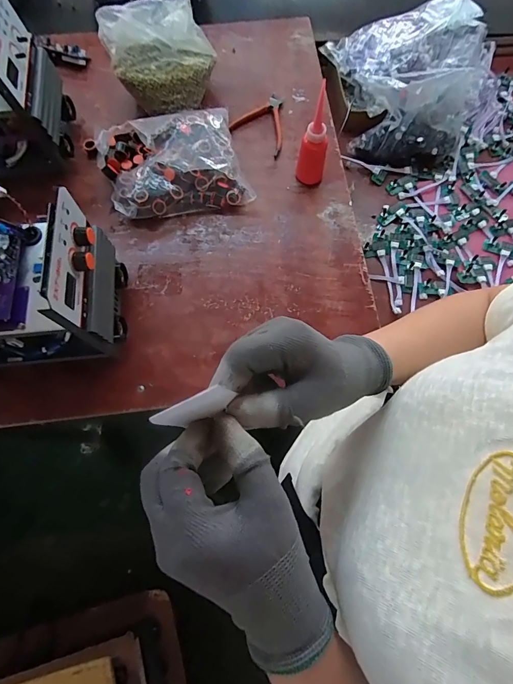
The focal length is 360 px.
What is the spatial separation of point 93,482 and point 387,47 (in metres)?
1.40

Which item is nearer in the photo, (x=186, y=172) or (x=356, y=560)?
(x=356, y=560)

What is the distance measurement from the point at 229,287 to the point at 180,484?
417mm

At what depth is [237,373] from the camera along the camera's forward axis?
22.4 cm

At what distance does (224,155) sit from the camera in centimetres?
60.3

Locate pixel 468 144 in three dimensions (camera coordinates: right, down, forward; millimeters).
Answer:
(457, -425, 757)

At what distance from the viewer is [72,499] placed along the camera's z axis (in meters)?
1.18

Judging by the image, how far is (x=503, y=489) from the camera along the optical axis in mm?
177

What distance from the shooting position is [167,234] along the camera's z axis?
611mm

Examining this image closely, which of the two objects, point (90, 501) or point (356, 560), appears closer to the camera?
point (356, 560)

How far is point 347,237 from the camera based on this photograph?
1.994 ft

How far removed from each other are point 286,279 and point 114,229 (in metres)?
0.30

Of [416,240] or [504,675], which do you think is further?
[416,240]

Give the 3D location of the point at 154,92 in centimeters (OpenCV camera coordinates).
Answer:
(-17.8, -43.8, 63.6)

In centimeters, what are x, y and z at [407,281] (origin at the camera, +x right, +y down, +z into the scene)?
(28.7, -11.4, 67.1)

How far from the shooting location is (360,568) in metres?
0.21

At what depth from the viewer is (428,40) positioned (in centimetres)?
74.9

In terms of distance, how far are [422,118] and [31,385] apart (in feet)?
2.93

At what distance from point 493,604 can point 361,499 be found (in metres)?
0.09

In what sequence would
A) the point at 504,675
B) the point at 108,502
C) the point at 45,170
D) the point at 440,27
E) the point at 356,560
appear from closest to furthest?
the point at 504,675, the point at 356,560, the point at 45,170, the point at 440,27, the point at 108,502

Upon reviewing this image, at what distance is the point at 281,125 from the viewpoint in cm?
67.6

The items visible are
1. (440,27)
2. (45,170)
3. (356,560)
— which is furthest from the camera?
(440,27)

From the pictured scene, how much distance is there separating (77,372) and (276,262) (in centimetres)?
35.0
